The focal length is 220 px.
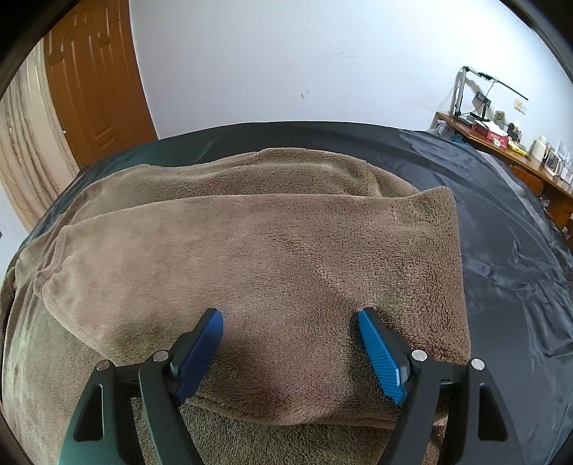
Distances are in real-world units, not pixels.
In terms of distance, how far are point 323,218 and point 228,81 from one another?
154.3cm

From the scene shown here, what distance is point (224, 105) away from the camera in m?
1.272

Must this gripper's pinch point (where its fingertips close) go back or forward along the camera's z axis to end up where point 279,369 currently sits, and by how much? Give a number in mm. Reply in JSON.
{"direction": "back", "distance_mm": 28}

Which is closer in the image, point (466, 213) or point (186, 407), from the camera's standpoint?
point (186, 407)

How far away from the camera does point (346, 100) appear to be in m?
1.143

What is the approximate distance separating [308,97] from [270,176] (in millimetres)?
1343

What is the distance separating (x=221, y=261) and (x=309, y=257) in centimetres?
5.9

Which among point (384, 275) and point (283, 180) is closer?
point (384, 275)

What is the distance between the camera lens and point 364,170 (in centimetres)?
20.2

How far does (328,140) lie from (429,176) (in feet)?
0.528

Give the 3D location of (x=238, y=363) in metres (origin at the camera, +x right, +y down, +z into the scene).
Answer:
(-0.027, 0.059, 0.103)

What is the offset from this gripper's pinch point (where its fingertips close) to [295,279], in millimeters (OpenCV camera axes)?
(2, -19, 4)

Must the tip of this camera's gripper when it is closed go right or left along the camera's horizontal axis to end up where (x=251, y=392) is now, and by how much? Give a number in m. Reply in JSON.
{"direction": "left", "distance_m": 0.020}

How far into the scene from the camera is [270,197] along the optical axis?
176 millimetres

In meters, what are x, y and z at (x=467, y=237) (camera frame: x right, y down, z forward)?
(0.173, -0.013, 0.164)

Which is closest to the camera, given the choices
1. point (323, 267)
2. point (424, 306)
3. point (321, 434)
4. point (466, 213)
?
point (321, 434)

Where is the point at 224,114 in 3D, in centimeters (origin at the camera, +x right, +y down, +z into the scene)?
(-47.3, -98.3, 132.8)

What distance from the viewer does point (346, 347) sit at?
0.106 m

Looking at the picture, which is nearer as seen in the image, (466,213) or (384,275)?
(384,275)

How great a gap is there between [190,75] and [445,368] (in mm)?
1820

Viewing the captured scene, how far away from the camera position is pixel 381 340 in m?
0.082

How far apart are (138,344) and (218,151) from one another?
0.302 m

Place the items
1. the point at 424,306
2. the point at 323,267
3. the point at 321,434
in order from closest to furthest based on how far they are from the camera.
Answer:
1. the point at 321,434
2. the point at 424,306
3. the point at 323,267

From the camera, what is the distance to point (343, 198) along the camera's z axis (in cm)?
17.0

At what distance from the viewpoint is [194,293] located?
0.128 meters

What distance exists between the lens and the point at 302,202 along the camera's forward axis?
0.172 metres

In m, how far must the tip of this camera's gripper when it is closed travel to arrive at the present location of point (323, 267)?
0.033
